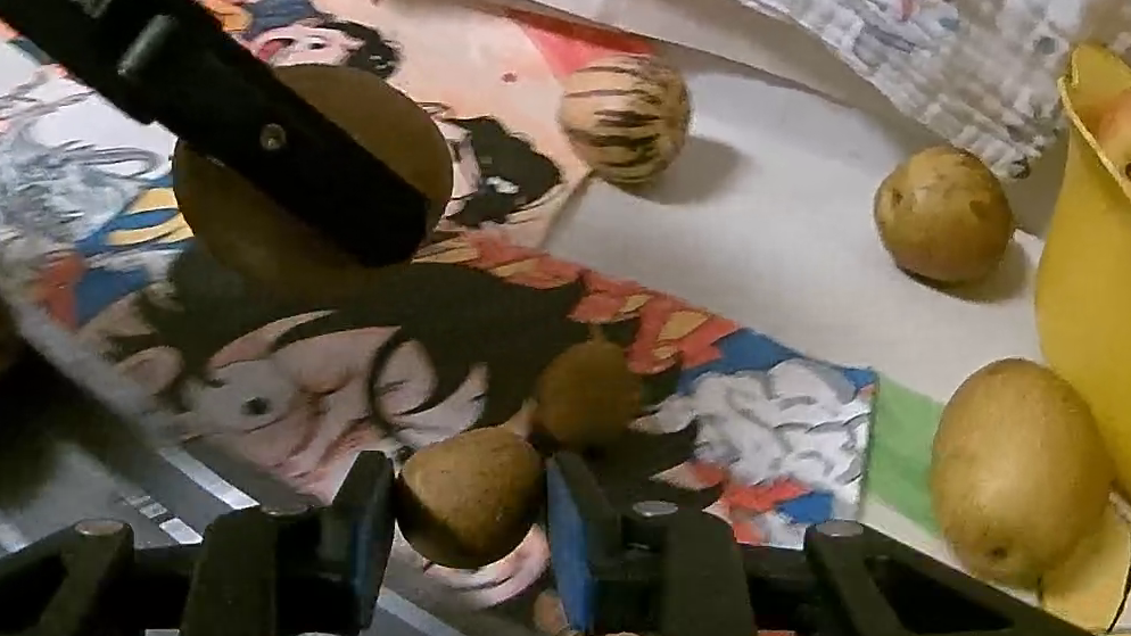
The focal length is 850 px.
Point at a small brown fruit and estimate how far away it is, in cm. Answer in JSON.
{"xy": [943, 212], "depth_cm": 28.1}
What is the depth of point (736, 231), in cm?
32.2
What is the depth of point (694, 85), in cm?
39.4
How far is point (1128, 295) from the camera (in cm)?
19.2
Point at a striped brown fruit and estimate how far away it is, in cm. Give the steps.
Location: (627, 109)
Opposite edges: (560, 121), (690, 121)
Span in pixels = 690 - 560 = 130 px
True span: about 5.1 cm
Depth = focal length * true span / span in pixels = 850 * 5.1 / 130 = 33.3 cm
